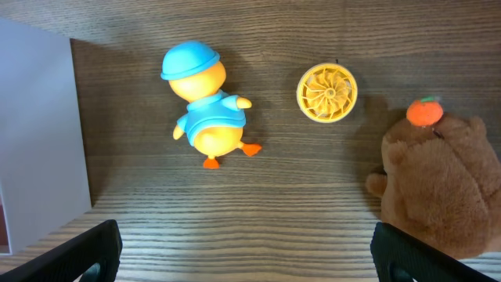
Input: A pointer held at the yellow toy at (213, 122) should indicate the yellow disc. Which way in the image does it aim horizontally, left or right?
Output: right
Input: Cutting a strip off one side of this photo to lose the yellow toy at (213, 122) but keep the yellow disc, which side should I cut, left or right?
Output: left
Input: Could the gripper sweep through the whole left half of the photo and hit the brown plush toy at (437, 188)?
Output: no
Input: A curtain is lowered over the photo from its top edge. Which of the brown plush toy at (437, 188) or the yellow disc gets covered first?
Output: the yellow disc
